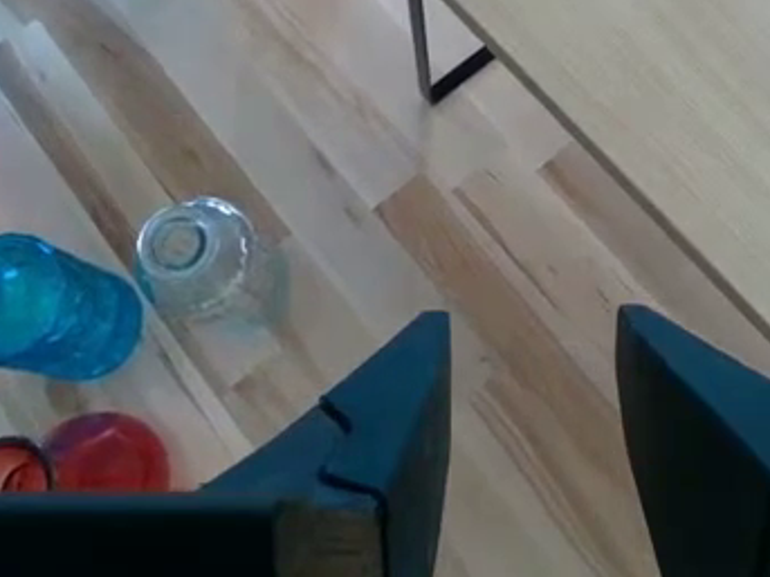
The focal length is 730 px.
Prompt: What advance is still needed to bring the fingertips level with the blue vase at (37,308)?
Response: 20.1 centimeters

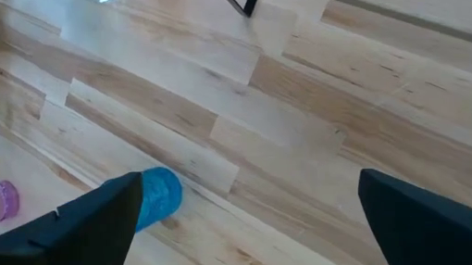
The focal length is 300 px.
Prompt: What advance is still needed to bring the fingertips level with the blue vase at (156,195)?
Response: 18.8 centimeters

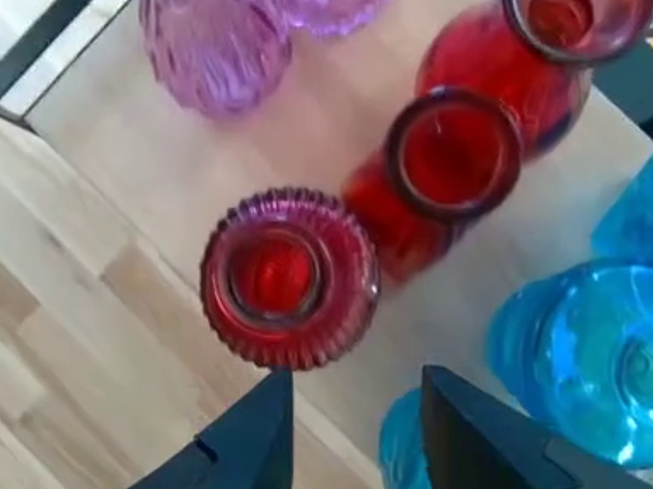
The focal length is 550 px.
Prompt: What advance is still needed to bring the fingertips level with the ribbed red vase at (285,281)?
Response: 3.6 centimeters

